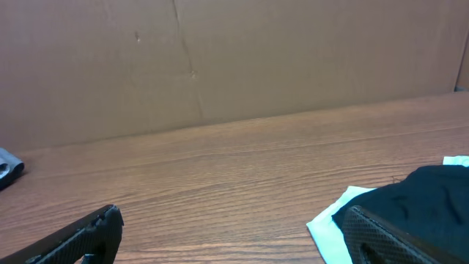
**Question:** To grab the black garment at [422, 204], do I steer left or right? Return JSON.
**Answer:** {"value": "right"}

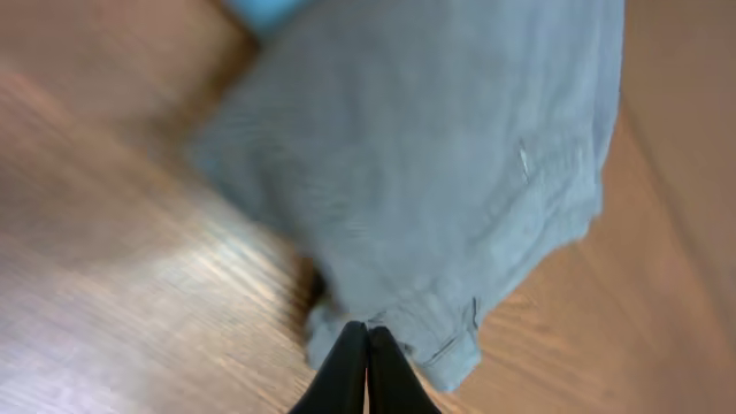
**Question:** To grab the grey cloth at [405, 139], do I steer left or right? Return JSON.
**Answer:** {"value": "right"}

